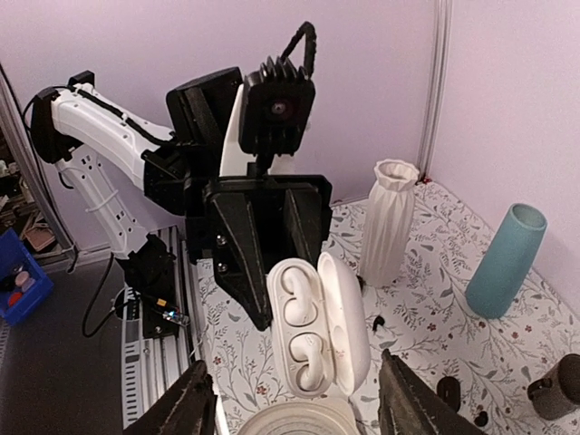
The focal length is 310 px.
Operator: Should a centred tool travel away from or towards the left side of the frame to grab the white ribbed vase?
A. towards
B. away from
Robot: B
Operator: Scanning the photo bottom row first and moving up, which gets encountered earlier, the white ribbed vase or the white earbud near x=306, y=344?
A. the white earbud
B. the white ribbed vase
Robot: A
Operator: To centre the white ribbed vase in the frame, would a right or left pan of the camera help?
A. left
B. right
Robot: B
